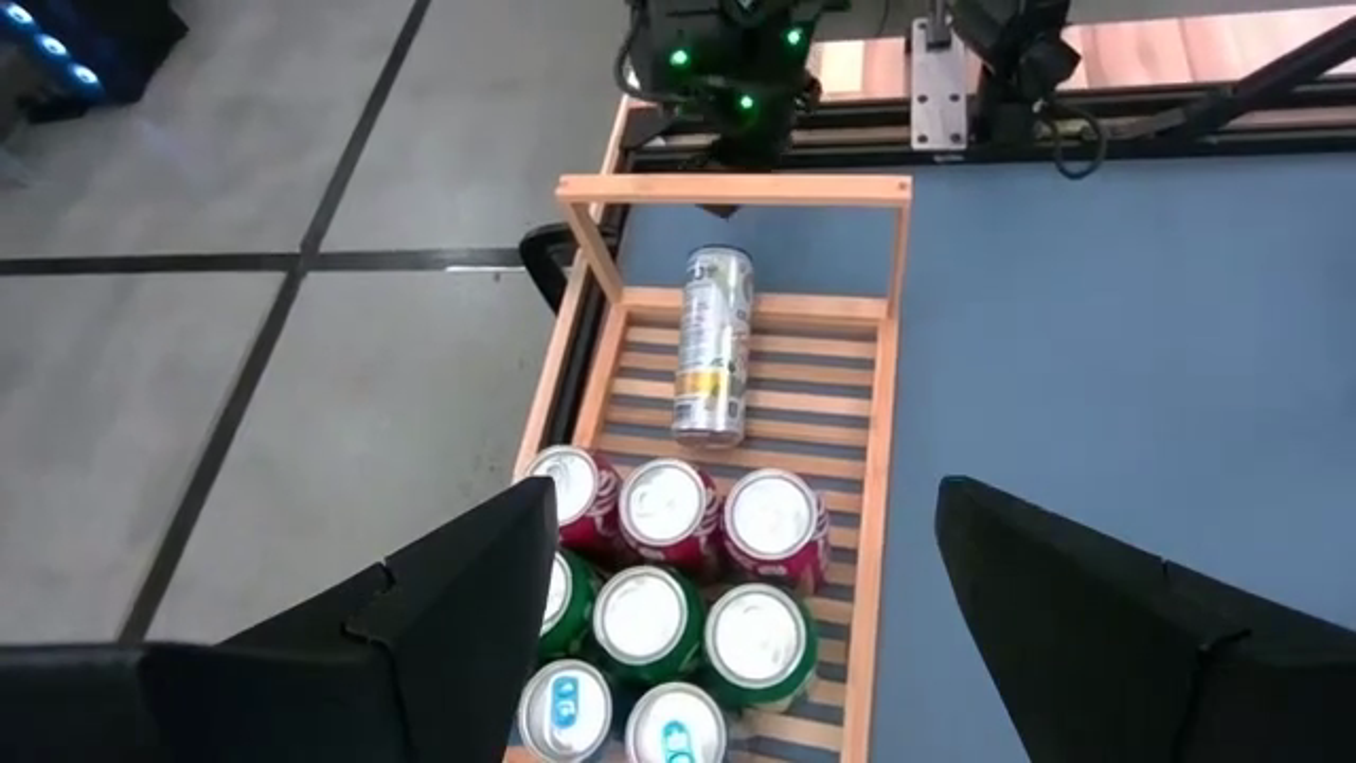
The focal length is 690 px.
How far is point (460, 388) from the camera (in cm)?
162.5
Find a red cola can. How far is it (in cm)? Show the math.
Location: (774, 507)
Endpoints: (760, 578), (799, 477)
Size in the image = sqrt((799 - 760)^2 + (578 - 477)^2) = 108 px
Physical size ≈ 6.3 cm
Depth = focal length * physical size / size in the image = 690 * 6.3 / 108 = 40.2 cm
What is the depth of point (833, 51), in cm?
76.9
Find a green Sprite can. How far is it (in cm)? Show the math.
Location: (759, 626)
Endpoints: (760, 583), (760, 708)
Size in the image = 708 - 583 = 125 px
Physical size ≈ 6.4 cm
Depth = focal length * physical size / size in the image = 690 * 6.4 / 125 = 35.3 cm
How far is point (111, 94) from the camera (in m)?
2.48
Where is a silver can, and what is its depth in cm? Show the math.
Location: (674, 723)
Endpoints: (628, 722), (723, 722)
Size in the image = 723 - 628 = 95 px
Physical size ≈ 4.9 cm
Depth = focal length * physical size / size in the image = 690 * 4.9 / 95 = 35.6 cm
